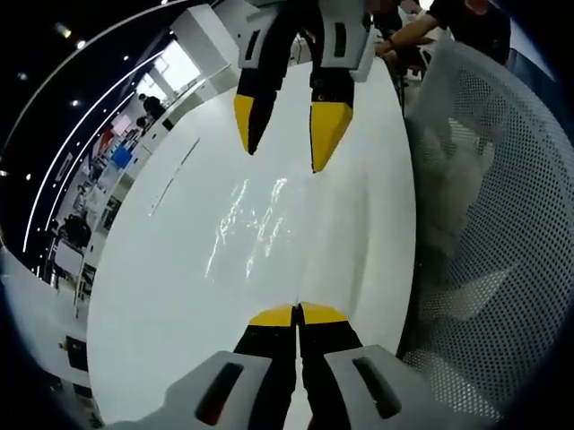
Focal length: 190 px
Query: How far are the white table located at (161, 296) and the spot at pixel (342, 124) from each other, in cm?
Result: I get 38.0 cm.
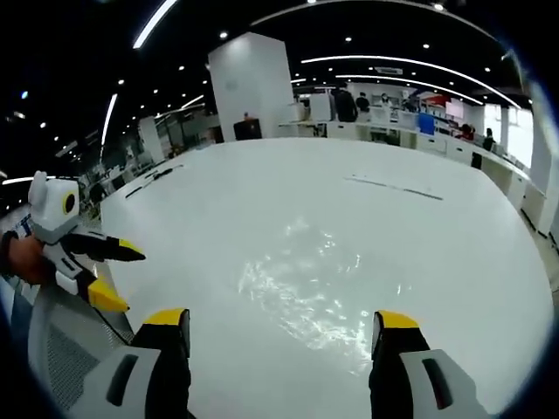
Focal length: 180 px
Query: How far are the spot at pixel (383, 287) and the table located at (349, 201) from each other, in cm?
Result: I get 22.4 cm.
